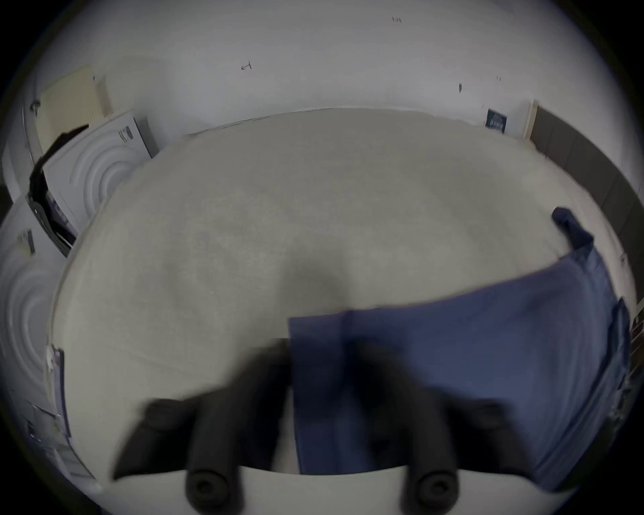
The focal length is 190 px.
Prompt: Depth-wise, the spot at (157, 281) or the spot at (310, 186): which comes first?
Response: spot at (157, 281)

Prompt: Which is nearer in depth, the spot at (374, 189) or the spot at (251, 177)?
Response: spot at (374, 189)

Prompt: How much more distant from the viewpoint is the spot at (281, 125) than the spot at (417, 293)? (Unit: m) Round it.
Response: 0.31

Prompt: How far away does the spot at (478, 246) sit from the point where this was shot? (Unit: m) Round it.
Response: 0.14

